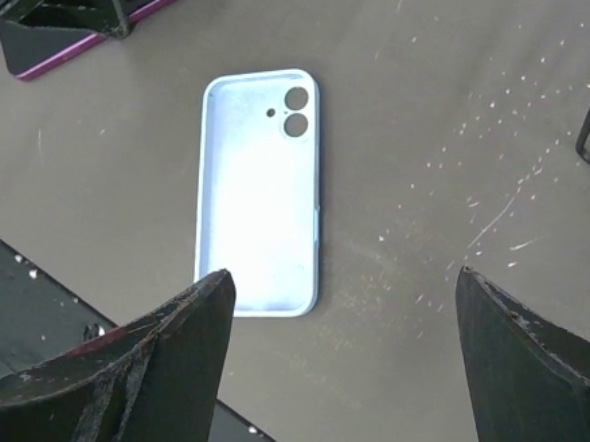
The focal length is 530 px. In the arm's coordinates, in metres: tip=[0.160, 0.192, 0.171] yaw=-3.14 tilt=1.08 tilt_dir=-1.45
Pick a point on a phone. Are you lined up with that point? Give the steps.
Phone: at (257, 206)
Spot straight below the gripper: (406, 298)
Gap right in the picture ≈ -0.091 m
Gap up in the picture ≈ 0.057 m
Picture right, in the arm's axes = (cos(yaw), sin(yaw)) = (cos(-3.14), sin(-3.14)) = (-1.000, -0.002)
Picture up, in the arm's axes = (-sin(yaw), cos(yaw)) = (0.002, -1.000)
Move = gap right × picture right + gap up × picture up = -0.091 × (-1.000, -0.002) + 0.057 × (0.002, -1.000) = (0.091, -0.057) m
Target = tip + move = (0.160, 0.192) + (0.091, -0.057) = (0.251, 0.135) m
Length of the move = √(0.091² + (-0.057)²) = 0.107 m
Lined up (within 0.02 m)? 0.107 ≥ 0.02, so no
